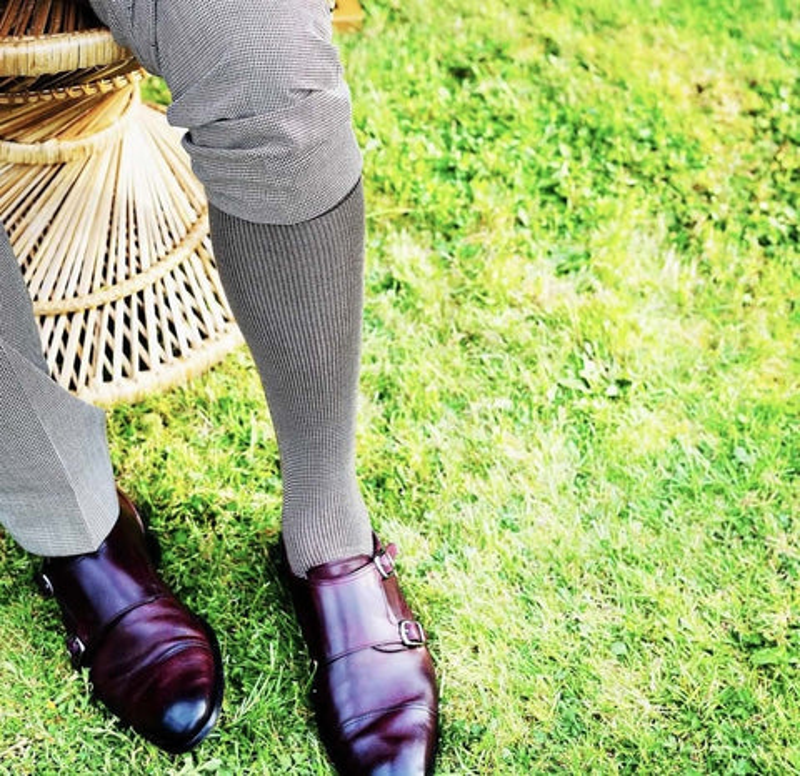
width of the burgundy leather shoe at (139, 636) - 0.1 m
the grey ribbed sock at (307, 363) camera depth - 1.3 m
the burgundy leather shoe at (139, 636) to the grey ribbed sock at (307, 363) straight line - 0.3 m
